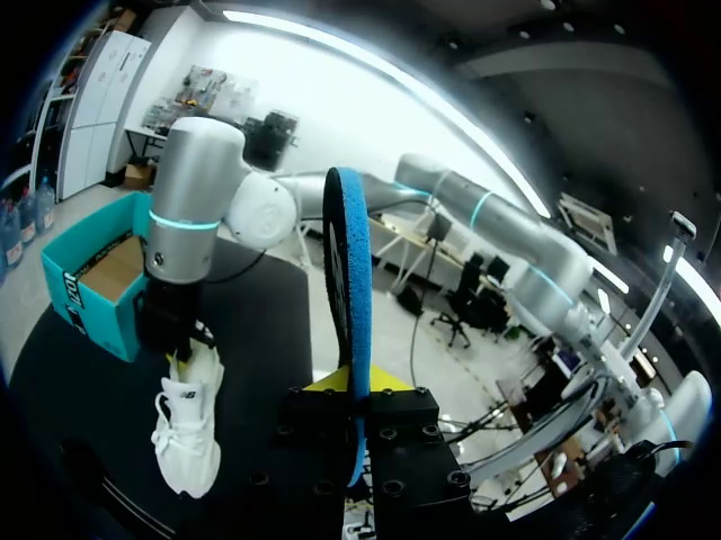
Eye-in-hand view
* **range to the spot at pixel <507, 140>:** 2.5 m
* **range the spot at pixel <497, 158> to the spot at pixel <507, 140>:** 0.3 m
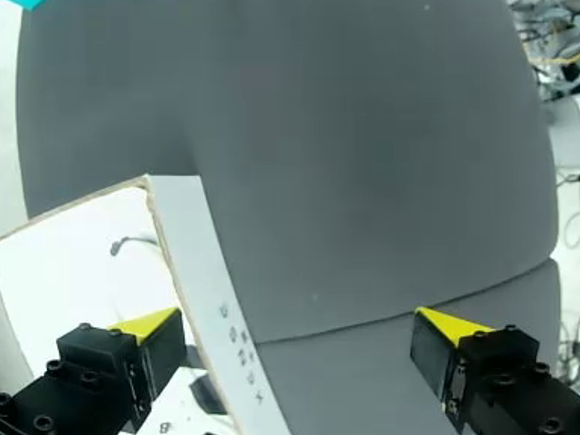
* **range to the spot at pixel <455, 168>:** 0.3 m
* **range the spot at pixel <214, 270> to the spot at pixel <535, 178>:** 0.4 m
